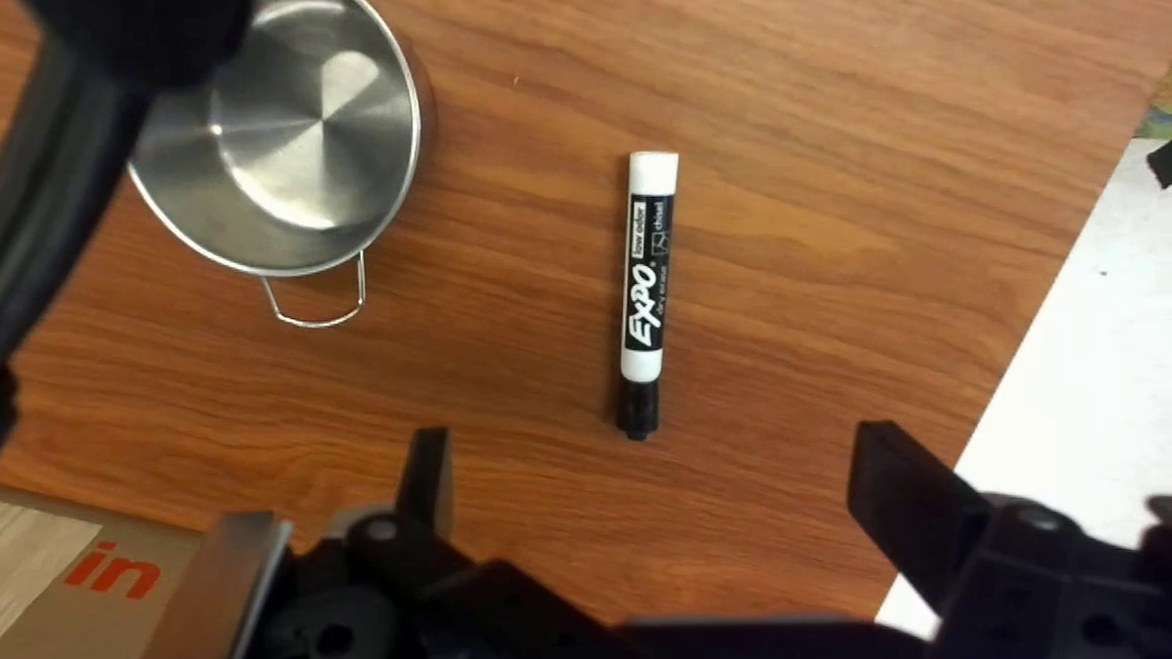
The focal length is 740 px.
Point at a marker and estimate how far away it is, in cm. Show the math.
Position in the image: (653, 165)
Endpoints: (639, 440), (654, 151)
Apparent size = √((654 - 639)² + (440 - 151)²) = 289 px
Physical size ≈ 12.0 cm
Distance from the camera = focal length · physical size / apparent size = 740 · 12.0 / 289 = 30.7 cm
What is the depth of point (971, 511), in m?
0.128
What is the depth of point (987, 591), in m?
0.095
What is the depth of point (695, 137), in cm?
29.5
